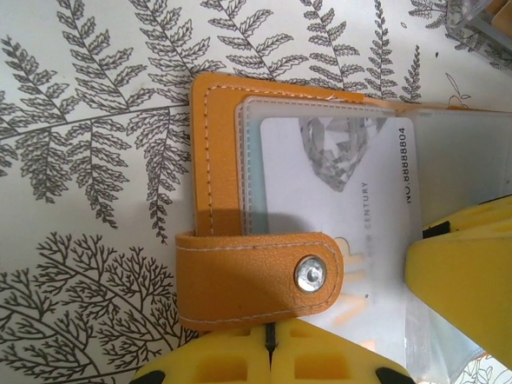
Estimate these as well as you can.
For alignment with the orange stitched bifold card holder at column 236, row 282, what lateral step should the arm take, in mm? Left 8mm
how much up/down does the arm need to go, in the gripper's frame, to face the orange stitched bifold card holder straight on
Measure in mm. Up 22mm
